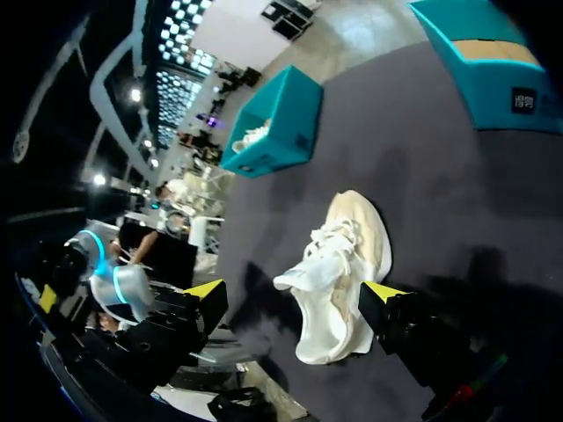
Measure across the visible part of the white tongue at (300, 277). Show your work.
Physical span ≈ 8.6 cm
Edges: (273, 284), (342, 267)
Span in pixels = √((342 - 273)² + (284 - 267)²) = 71 px
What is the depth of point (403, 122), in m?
0.283
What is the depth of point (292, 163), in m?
0.520
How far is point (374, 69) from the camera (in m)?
0.354
